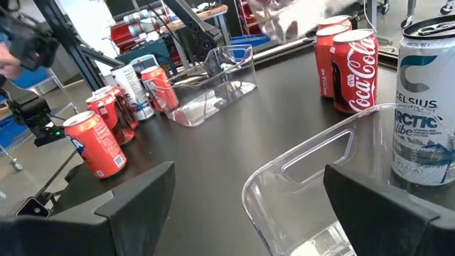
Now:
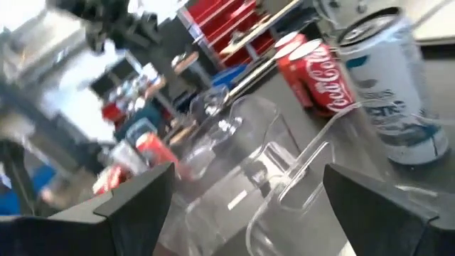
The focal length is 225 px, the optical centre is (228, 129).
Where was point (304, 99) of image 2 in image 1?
[327, 88]
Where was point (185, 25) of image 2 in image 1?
out of view
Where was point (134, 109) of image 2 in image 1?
[146, 40]
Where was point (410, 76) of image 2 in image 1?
out of view
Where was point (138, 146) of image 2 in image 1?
[143, 73]
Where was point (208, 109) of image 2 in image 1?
[223, 65]
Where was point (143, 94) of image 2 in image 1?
[158, 28]
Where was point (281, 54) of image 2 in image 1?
[324, 33]
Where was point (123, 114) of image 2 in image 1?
[133, 41]
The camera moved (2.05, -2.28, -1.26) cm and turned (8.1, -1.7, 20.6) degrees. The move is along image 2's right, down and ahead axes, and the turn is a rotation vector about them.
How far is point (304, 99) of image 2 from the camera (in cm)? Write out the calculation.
Match in image 1: (327, 88)
Lens distortion: small
Without the rotation = (327, 88) rotated by (-8.1, 1.7, -20.6) degrees = (317, 87)
Parallax in x = 317 − 304 = 13 px
Pixels from centre = 317 − 228 = 89 px
Depth = (focal length × move right − pixels from centre × move ahead) ÷ parallax = (225 × 2.05 − 89 × (-1.26)) ÷ 13 = (461.25 − (-112.14)) ÷ 13 = 573.39 ÷ 13 = 44.1 cm
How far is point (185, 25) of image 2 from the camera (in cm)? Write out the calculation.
Match in image 1: out of view, so can't triangulate
Estimated depth ≈ 301.3 cm
